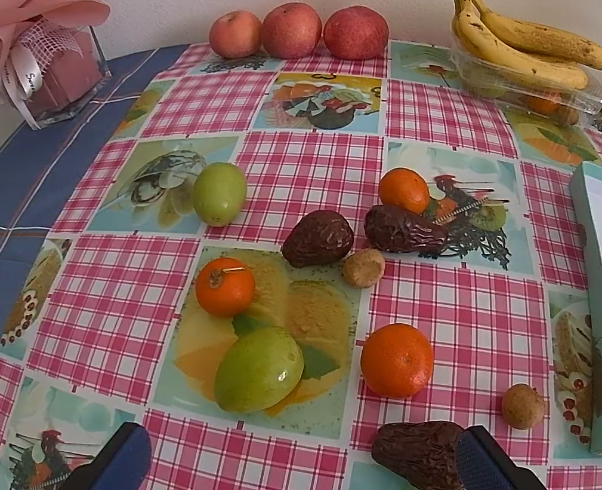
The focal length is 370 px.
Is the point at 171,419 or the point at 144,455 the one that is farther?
the point at 171,419

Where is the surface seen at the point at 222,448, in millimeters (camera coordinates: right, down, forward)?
(-43, 108, 173)

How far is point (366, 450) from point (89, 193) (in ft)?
1.060

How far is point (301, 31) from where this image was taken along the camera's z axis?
38.7 centimetres

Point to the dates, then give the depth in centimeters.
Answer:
(318, 239), 21.6 centimeters

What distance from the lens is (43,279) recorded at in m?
0.257

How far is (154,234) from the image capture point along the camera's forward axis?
0.877 ft

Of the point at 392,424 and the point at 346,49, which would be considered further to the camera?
the point at 346,49

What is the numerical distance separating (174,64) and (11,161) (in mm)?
269

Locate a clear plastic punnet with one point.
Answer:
(550, 97)

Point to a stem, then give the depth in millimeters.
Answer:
(231, 270), 202 millimeters

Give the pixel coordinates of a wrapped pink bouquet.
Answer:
(14, 5)

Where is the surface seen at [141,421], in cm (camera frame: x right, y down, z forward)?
(-9.6, 10.1, 18.4)

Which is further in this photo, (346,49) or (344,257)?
(346,49)

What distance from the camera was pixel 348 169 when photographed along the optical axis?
0.289 metres

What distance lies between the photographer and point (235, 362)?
17.2 centimetres

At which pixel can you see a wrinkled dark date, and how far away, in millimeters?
(416, 453), 143 millimeters

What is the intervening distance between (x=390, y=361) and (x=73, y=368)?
0.207m

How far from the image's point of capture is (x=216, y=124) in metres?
0.339

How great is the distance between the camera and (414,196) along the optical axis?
0.236 metres

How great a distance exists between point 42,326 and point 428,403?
0.920ft

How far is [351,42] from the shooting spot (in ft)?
1.246
